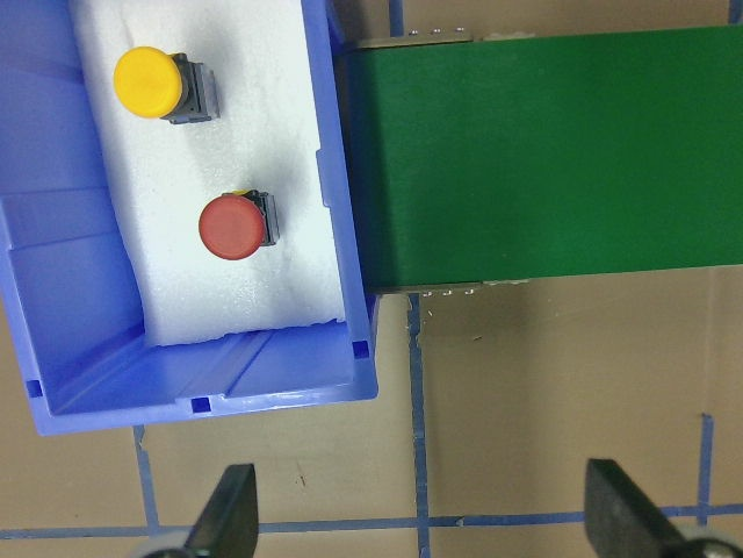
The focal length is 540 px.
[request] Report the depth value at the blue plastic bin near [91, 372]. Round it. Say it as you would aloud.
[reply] Thirty-five centimetres
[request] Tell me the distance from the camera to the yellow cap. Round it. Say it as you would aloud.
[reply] Thirty centimetres
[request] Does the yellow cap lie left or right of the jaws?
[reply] Left
